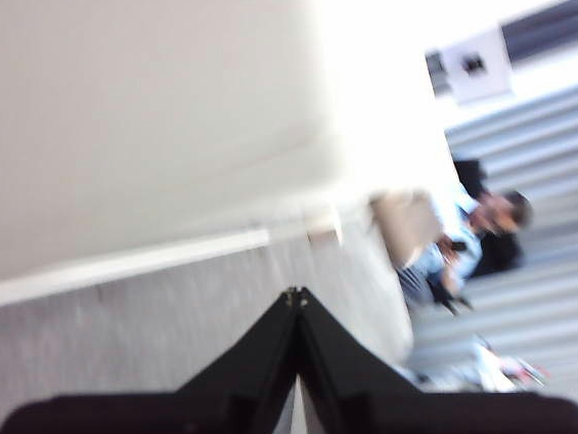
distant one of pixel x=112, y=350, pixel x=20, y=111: pixel x=112, y=350
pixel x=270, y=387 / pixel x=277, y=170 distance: 6.9 cm
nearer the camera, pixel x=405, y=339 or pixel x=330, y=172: pixel x=330, y=172
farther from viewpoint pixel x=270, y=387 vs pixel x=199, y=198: pixel x=199, y=198
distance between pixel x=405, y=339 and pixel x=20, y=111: 89.8 cm
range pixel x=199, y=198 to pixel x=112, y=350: 18.9 cm
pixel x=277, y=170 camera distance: 13.7 cm
